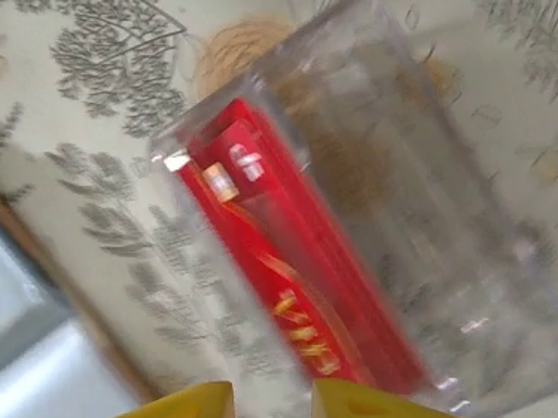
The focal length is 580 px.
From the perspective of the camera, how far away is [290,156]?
0.458 ft

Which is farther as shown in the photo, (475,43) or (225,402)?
(475,43)

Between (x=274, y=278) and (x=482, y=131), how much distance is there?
0.274ft

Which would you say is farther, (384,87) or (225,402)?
(384,87)

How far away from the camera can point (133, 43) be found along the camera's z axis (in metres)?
0.192

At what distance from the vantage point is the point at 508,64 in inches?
7.24

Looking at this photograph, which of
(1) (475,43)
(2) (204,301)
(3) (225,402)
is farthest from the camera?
(2) (204,301)

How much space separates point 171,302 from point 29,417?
65 millimetres

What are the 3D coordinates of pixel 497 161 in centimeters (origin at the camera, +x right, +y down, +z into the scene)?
(7.1, -1.5, 18.9)

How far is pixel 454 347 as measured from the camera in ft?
0.655

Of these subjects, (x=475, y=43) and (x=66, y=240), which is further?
(x=66, y=240)

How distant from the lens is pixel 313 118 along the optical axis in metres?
0.191

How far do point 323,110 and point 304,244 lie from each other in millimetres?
57

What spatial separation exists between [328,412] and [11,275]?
0.152 m

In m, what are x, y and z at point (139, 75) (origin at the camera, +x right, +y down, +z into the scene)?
(-0.047, -0.045, 0.193)

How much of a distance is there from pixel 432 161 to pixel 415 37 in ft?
0.131

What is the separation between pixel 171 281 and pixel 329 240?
0.079 m

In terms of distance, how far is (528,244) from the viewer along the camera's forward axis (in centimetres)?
19.2

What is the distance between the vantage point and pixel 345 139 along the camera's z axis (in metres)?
0.191

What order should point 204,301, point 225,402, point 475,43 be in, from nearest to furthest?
point 225,402 < point 475,43 < point 204,301

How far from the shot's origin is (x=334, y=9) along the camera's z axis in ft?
0.607

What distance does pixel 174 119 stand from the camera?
0.638 feet

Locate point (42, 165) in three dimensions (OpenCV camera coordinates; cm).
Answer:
(-8.3, -1.5, 20.1)
